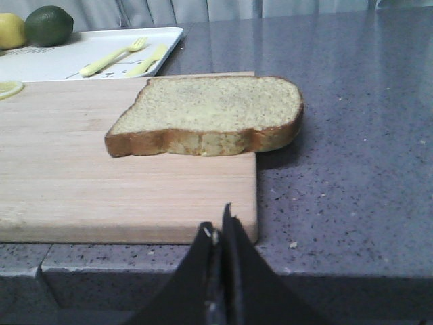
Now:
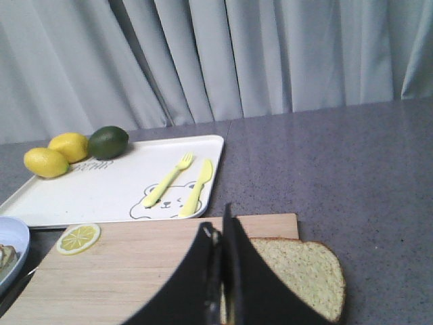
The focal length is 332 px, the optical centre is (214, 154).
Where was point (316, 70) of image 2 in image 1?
out of view
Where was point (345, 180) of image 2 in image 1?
[312, 57]
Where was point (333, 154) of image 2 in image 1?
[302, 42]
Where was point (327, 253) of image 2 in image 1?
[285, 83]
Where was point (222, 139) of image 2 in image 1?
[181, 29]
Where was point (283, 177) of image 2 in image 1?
[245, 57]
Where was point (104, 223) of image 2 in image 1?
[30, 82]
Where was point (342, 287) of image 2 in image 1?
[299, 103]
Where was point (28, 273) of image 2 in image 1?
out of view
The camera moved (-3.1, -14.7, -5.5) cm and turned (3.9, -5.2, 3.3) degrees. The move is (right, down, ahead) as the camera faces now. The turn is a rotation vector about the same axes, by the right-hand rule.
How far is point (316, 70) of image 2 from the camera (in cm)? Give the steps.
In image 1: out of view, so can't triangulate
Depth by eye ≈ 71.2 cm
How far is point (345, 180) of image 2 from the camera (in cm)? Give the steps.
In image 1: (312, 57)
Lens distortion: small
Without the rotation = (312, 57) rotated by (-3.9, 5.2, -3.3) degrees = (338, 72)
Shift in y = 72 − 180 = -108 px
Pixels from centre = 72 − 154 = -82 px
Depth = (focal length × move down − pixels from centre × move ahead) ÷ shift = (332 × (-14.7) − (-82) × (-5.5)) ÷ (-108) = (-4880.4 − 451) ÷ (-108) = -5331.4 ÷ (-108) = 49.4 cm
